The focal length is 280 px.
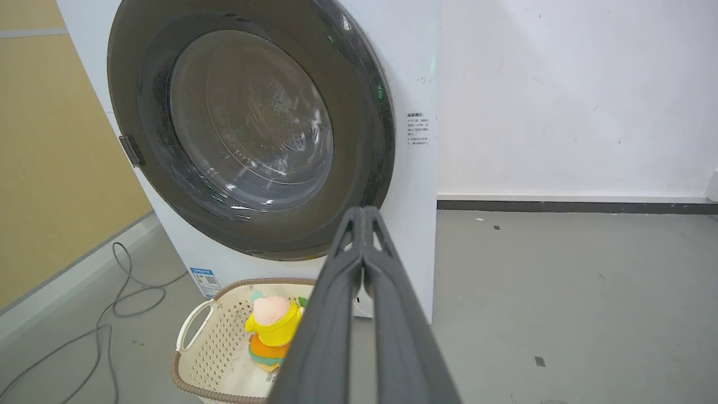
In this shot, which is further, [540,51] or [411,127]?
[540,51]

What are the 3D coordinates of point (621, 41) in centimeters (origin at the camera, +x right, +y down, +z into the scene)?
(69.1, -41.4, 67.7)

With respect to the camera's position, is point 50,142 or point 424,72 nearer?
point 424,72

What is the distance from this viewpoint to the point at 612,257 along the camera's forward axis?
742 mm

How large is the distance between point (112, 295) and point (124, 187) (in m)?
0.42

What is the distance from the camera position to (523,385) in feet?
1.67

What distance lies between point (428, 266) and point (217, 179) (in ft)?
1.48

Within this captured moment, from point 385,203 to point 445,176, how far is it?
558 millimetres

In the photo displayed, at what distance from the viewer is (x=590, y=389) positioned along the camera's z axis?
485 millimetres

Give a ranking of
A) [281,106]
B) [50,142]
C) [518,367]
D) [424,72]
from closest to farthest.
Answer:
[424,72] < [281,106] < [518,367] < [50,142]

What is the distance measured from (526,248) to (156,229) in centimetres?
143.9

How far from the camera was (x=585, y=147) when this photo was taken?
821 mm

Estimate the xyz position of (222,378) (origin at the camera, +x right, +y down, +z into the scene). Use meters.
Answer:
(-0.286, 0.377, 0.569)

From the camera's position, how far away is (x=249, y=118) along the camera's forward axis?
492 millimetres

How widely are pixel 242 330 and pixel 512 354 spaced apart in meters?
0.60

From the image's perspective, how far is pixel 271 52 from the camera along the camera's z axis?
40.0cm

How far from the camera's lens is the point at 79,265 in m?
0.92

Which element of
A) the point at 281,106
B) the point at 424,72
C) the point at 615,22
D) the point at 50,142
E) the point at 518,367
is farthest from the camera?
the point at 50,142

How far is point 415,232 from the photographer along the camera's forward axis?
1.603ft

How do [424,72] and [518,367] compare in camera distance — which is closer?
[424,72]

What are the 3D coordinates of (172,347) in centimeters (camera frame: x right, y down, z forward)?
(-46.2, 36.9, 67.0)

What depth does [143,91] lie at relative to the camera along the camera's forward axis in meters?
0.45

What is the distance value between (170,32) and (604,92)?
3.376ft
